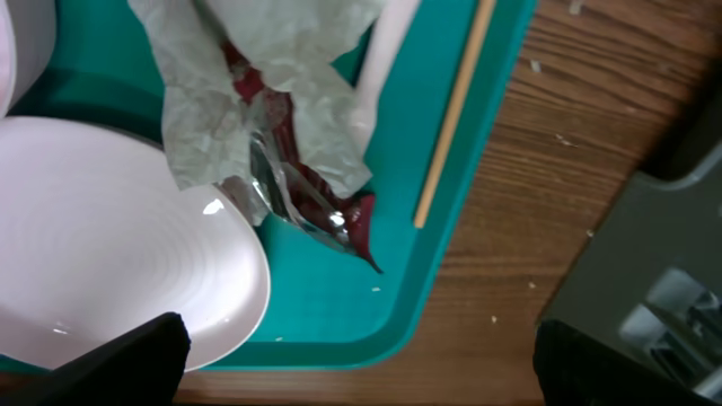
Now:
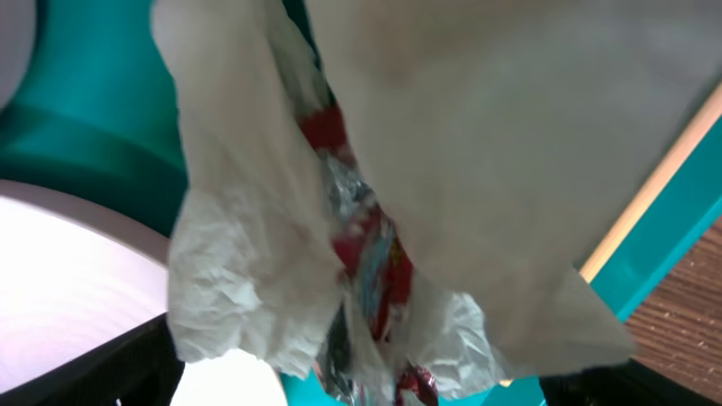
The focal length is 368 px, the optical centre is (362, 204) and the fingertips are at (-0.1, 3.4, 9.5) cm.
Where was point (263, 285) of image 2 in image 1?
[213, 132]
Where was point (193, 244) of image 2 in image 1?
[174, 120]
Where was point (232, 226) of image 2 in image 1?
[193, 105]
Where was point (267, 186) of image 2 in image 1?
[206, 77]
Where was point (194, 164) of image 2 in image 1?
[166, 73]
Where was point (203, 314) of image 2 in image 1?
[187, 160]
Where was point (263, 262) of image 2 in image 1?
[212, 120]
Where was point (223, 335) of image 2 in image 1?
[200, 171]
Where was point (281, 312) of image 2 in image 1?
[224, 143]
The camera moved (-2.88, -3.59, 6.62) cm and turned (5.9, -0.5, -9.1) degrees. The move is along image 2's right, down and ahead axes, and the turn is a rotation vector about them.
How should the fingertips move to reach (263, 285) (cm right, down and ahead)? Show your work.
Same point in image 1: (213, 132)
Lens distortion: small
With the camera's turn undone = (213, 132) rotated by (-5.9, 0.5, 9.1) degrees = (229, 149)
Shift in y = 149 − 285 = -136 px
Pixels from centre = 149 − 204 = -55 px
Depth = (focal length × move down − pixels from centre × move ahead) ÷ shift = (368 × (-3.59) − (-55) × 6.62) ÷ (-136) = (-1321.12 − (-364.1)) ÷ (-136) = -957.02 ÷ (-136) = 7.0 cm
Right of the camera = (x − centre x) × depth ÷ focal length = (263 − 362) × 7.0 ÷ 368 = -1.9 cm
Down from the camera = (y − centre y) × depth ÷ focal length = (285 − 204) × 7.0 ÷ 368 = 1.5 cm
From the fingertips = (right, down, depth) − fingertips = (-1.9, 1.5, 7.0) − (-0.1, 3.4, 9.5) = (-1.8, -1.9, -2.5) cm
Between the fingers? no
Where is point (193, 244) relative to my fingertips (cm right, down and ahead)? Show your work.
Same point in image 1: (174, 120)
Lens distortion: small
With the camera's turn undone = (174, 120) rotated by (-5.9, 0.5, 9.1) degrees = (194, 132)
Shift in y = 132 − 244 = -112 px
Pixels from centre = 132 − 204 = -72 px
Depth = (focal length × move down − pixels from centre × move ahead) ÷ shift = (368 × (-3.59) − (-72) × 6.62) ÷ (-112) = (-1321.12 − (-476.64)) ÷ (-112) = -844.48 ÷ (-112) = 7.5 cm
Right of the camera = (x − centre x) × depth ÷ focal length = (193 − 362) × 7.5 ÷ 368 = -3.4 cm
Down from the camera = (y − centre y) × depth ÷ focal length = (244 − 204) × 7.5 ÷ 368 = 0.8 cm
From the fingertips = (right, down, depth) − fingertips = (-3.4, 0.8, 7.5) − (-0.1, 3.4, 9.5) = (-3.3, -2.6, -2.0) cm
Between the fingers? no
